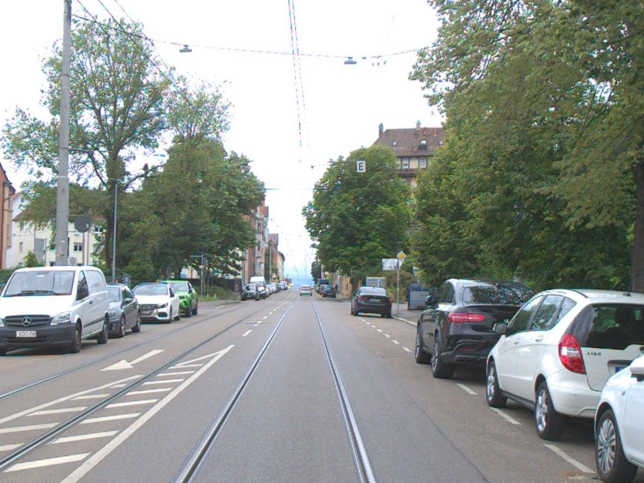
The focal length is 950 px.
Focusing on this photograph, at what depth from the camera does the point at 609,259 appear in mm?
28282

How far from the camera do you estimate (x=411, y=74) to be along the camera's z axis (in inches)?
763

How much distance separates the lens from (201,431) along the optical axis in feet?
30.7

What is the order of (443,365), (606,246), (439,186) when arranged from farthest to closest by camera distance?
(439,186) → (606,246) → (443,365)

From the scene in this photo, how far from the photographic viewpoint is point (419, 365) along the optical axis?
18228 millimetres

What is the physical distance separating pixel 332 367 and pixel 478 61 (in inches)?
242

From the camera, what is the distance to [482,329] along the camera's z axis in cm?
1562

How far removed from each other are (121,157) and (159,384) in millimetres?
55861

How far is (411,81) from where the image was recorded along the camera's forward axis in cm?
1919

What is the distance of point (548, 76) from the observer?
18.8 metres

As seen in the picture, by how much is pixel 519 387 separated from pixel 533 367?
676 millimetres

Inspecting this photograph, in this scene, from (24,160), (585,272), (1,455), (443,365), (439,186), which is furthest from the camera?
(24,160)

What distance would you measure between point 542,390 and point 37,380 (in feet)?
24.8

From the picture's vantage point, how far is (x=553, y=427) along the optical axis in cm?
1022

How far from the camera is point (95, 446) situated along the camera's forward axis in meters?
8.57

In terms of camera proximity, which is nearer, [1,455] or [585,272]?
[1,455]

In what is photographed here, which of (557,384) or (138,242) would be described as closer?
(557,384)

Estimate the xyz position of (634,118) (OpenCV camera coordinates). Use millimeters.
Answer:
(6136, -2305, 19058)

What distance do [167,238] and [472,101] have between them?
182 feet

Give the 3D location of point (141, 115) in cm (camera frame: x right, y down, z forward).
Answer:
(-1389, -926, 7272)

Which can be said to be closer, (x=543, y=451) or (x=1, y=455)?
(x=1, y=455)

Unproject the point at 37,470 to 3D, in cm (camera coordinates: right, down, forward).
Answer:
(-228, 175, 745)

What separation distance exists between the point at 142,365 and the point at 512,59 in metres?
8.54
